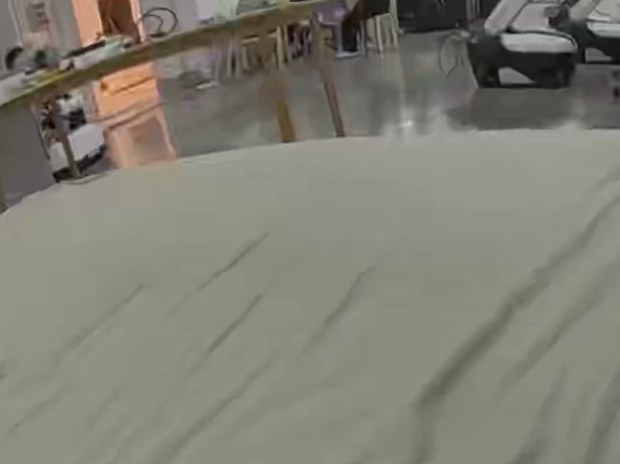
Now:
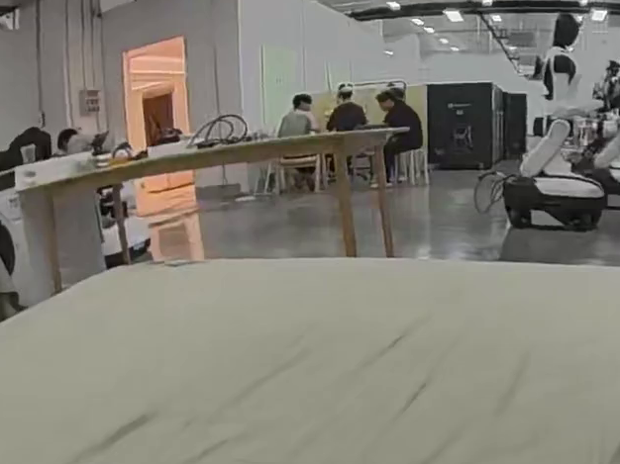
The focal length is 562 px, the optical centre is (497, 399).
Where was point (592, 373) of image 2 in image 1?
[455, 272]
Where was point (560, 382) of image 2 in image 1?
[410, 288]
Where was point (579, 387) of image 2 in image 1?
[431, 293]
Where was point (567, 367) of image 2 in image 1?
[427, 266]
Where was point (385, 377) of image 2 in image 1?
[224, 298]
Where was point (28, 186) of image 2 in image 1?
out of view
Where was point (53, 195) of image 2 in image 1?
out of view
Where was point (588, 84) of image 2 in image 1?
out of view
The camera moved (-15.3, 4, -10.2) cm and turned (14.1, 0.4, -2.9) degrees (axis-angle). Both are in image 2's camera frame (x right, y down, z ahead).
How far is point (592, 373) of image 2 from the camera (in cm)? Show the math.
Match in image 1: (455, 272)
Lens distortion: small
Without the rotation = (455, 272) rotated by (-14.1, -0.4, 2.9) degrees = (455, 410)
Parallax in x = 455 − 592 = -137 px
Pixels from centre = 455 − 497 = -42 px
Depth = (focal length × move right − pixels from centre × move ahead) / parallax = (562 × (-15.3) − (-42) × (-10.2)) / (-137) = (-8598.6 − 428.4) / (-137) = -9027 / (-137) = 65.9 cm
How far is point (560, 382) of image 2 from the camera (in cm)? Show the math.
Match in image 1: (410, 288)
Lens distortion: small
Without the rotation = (410, 288) rotated by (-14.1, -0.4, 2.9) degrees = (410, 423)
Parallax in x = 410 − 560 = -150 px
Pixels from centre = 410 − 497 = -87 px
Depth = (focal length × move right − pixels from centre × move ahead) / parallax = (562 × (-15.3) − (-87) × (-10.2)) / (-150) = (-8598.6 − 887.4) / (-150) = -9486 / (-150) = 63.2 cm
